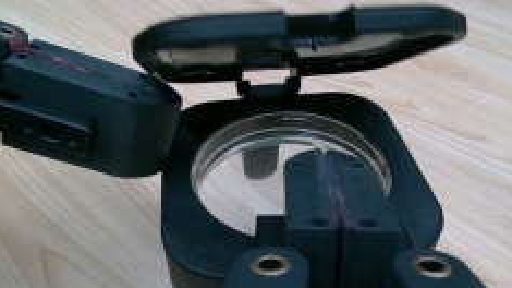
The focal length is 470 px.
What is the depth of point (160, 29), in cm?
13.4
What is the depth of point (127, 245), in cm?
21.6
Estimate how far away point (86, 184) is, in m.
0.246
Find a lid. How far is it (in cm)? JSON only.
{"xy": [203, 49], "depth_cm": 13.1}
